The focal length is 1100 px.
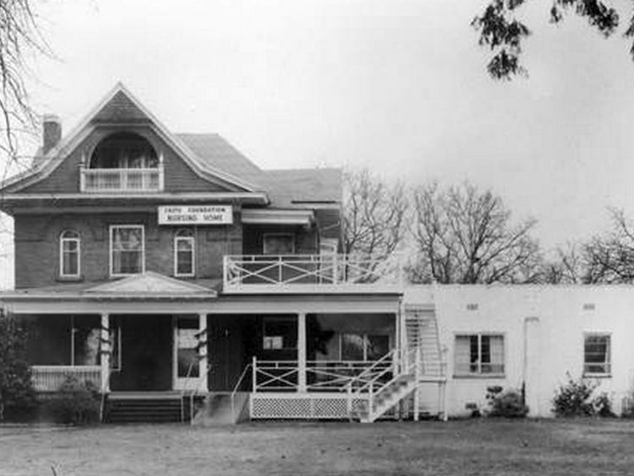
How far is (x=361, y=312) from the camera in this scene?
107ft

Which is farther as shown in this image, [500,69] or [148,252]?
[148,252]

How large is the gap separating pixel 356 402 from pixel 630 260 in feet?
111

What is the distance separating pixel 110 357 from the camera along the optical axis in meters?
33.6

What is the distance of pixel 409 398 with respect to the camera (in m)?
32.7

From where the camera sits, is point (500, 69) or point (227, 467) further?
point (227, 467)

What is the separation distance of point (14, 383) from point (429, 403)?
12434mm

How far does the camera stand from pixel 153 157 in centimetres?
3429

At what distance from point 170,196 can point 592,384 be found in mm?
14268

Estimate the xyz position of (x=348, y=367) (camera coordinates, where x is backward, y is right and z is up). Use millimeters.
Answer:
(-34255, 972, -4036)

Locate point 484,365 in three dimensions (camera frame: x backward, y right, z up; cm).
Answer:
(-3431, 524, -399)

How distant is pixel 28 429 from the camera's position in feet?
89.9

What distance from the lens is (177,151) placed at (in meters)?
33.5

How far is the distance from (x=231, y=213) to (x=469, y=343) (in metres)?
8.48

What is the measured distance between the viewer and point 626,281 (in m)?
60.9

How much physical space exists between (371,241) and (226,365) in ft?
129

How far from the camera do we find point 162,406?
102ft

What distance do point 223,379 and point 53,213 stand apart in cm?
739

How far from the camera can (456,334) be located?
113 ft

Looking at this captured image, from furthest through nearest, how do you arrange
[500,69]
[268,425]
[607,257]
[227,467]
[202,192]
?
[607,257] → [202,192] → [268,425] → [227,467] → [500,69]

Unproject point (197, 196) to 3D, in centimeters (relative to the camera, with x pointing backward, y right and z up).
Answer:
(-3336, -365, 126)

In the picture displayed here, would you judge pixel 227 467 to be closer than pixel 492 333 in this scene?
Yes

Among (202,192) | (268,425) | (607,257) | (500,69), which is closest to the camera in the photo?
(500,69)
